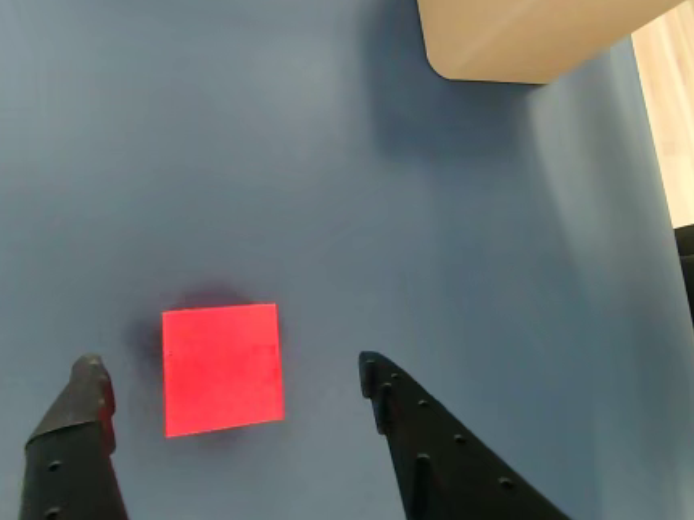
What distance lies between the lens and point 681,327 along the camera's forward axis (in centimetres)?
28.6

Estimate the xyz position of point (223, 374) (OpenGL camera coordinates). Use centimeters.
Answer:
(-3.8, -3.5, -17.0)

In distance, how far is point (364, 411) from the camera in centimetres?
21.5

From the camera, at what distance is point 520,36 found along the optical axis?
0.766 feet

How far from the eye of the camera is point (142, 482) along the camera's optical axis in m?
0.180

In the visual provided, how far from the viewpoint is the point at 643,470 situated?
26.6 cm

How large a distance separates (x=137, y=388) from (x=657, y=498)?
0.234m

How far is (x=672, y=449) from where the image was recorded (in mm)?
274

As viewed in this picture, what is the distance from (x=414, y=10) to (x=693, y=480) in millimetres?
254

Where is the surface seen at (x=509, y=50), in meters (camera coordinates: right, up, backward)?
(0.069, 0.090, -0.245)

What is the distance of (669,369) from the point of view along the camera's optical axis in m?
0.279

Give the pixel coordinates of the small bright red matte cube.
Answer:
[223,366]

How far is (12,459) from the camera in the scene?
6.51 inches
